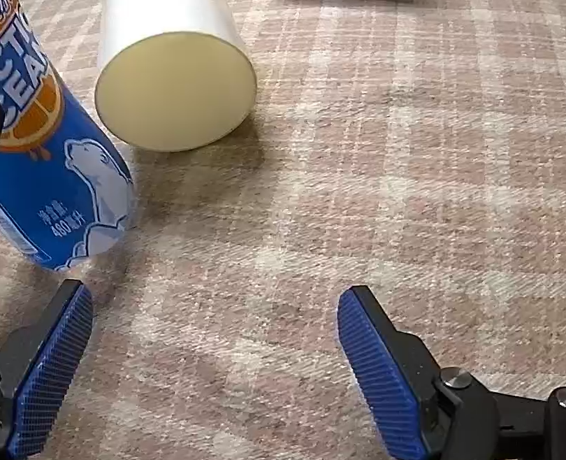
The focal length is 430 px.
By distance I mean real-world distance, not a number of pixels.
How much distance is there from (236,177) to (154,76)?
0.198 ft

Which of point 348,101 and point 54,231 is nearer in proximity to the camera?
point 54,231

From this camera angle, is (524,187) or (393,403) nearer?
(393,403)

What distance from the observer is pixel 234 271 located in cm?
17.8

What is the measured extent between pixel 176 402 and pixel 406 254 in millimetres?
108

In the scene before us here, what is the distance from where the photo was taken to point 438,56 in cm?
20.3

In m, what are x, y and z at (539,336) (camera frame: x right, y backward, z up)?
(0.099, -0.140, -0.043)

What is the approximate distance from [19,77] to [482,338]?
7.51 inches

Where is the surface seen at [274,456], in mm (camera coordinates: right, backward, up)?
(0, -145, -85)

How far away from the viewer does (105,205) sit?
0.17 metres

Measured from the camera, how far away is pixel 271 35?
0.23 m

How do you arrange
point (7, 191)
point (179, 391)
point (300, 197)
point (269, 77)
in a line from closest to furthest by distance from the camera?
point (7, 191)
point (179, 391)
point (300, 197)
point (269, 77)

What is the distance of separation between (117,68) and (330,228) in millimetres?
109

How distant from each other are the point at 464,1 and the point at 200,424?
0.850 feet

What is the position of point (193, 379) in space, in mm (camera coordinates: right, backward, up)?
(-33, -162, -60)

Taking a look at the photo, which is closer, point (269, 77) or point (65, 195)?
point (65, 195)

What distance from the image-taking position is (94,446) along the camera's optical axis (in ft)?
0.51

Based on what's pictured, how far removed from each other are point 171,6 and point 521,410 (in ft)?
0.60

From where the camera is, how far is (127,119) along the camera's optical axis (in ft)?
0.59

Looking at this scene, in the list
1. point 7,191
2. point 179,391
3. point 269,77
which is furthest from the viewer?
point 269,77

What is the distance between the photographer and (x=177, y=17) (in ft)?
0.50

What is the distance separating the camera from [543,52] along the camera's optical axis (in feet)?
0.62

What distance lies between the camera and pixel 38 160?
137 mm
